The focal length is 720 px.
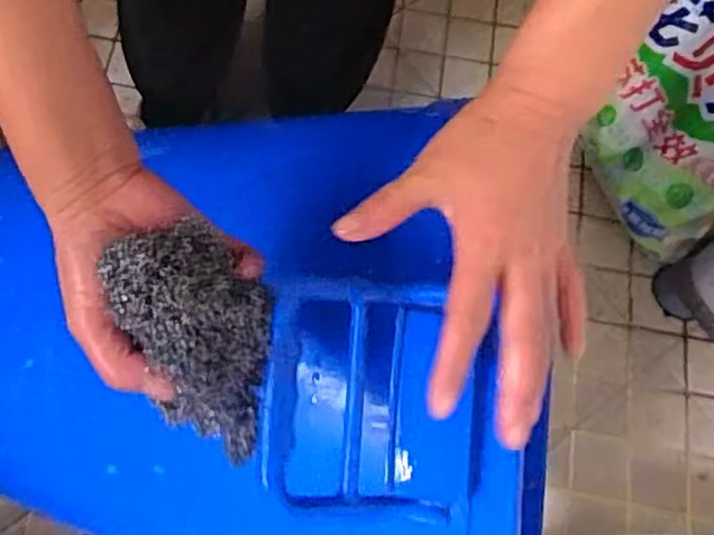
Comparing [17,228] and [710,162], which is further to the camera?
[710,162]

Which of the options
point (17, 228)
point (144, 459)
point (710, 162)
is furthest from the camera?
point (710, 162)

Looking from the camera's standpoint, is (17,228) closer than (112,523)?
No

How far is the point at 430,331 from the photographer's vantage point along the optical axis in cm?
38.9

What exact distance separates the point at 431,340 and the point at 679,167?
0.661 m

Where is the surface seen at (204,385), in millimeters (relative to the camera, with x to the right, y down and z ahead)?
(-69, 50, 328)

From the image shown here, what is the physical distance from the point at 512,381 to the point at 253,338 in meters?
0.120

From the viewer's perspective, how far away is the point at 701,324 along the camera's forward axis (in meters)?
1.006

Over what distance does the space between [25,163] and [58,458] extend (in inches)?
11.93

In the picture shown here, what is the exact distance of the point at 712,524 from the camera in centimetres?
100.4

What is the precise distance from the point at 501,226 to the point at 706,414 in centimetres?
81.9

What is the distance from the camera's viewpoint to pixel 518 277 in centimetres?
34.7

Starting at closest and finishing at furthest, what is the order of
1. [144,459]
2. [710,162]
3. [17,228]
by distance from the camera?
1. [144,459]
2. [17,228]
3. [710,162]

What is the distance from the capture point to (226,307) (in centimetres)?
33.5

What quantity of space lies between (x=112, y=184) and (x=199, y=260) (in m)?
0.058

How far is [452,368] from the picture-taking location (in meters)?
0.340

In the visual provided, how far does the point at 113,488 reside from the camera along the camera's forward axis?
0.538 m

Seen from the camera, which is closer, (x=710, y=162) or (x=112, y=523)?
(x=112, y=523)

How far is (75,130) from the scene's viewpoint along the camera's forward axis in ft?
1.057

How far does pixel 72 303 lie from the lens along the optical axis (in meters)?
0.332

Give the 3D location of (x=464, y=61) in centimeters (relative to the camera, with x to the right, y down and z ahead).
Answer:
(16.3, -32.1, 109.1)

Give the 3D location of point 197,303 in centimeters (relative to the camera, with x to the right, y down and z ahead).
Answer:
(-7.3, 1.5, 32.5)

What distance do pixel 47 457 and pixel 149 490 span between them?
0.096m
